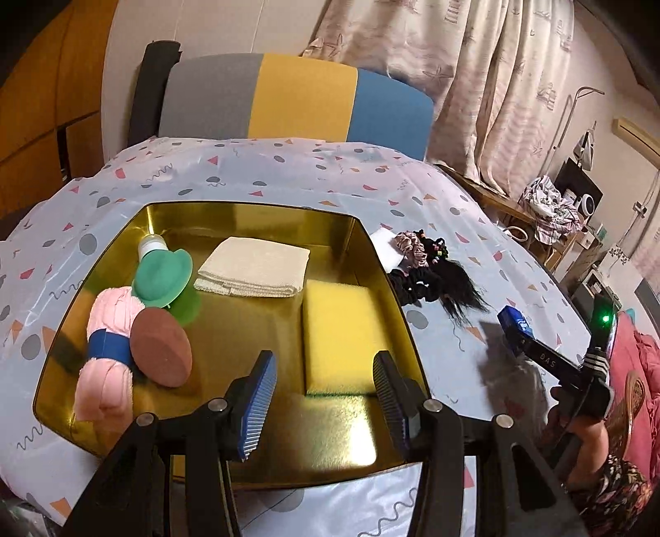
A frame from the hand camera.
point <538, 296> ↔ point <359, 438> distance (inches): 18.9
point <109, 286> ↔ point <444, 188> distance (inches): 30.7
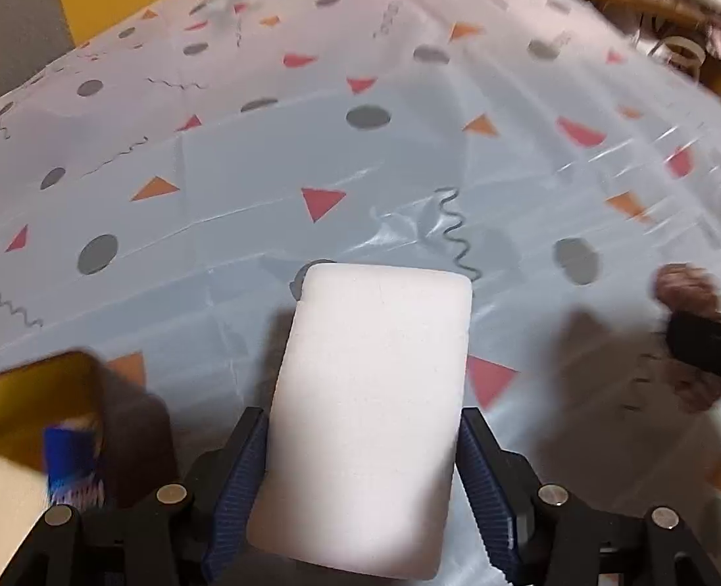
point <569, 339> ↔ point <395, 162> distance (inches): 5.7
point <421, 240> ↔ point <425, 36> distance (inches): 9.0
